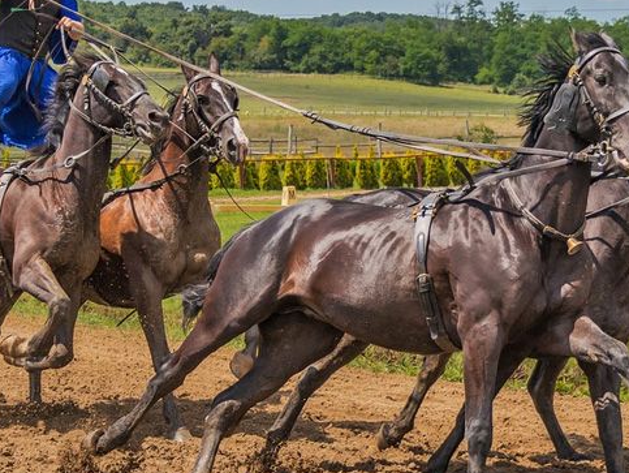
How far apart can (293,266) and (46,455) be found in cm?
230

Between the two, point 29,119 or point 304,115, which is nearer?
point 304,115

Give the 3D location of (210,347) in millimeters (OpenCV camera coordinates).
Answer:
(-597, 635, 7874)

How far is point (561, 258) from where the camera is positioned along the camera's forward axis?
23.4 ft

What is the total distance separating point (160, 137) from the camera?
9.62 metres

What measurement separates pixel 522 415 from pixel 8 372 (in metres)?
4.84

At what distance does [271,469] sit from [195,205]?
86.8 inches

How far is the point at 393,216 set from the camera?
774cm

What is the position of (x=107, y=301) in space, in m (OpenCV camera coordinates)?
(-1.58, 0.50, 10.50)

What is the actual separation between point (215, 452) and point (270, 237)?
50.4 inches

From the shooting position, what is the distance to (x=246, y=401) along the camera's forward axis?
25.9 feet

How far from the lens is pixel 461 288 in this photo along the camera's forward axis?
7.16 metres

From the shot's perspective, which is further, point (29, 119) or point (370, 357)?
point (370, 357)

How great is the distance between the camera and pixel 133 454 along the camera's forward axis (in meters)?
8.46

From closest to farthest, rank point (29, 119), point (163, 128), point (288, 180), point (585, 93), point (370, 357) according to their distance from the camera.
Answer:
point (585, 93) → point (163, 128) → point (29, 119) → point (370, 357) → point (288, 180)

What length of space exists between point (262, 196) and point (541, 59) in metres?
30.9

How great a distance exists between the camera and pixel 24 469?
8.44 metres

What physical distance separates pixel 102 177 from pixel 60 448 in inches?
77.3

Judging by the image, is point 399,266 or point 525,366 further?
point 525,366

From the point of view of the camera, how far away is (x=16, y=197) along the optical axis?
1012 cm

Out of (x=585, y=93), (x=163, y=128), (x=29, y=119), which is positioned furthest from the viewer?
(x=29, y=119)

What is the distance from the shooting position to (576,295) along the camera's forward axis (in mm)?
7099

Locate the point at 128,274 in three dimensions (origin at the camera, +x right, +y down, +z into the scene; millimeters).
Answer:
(-1348, 272, 9957)
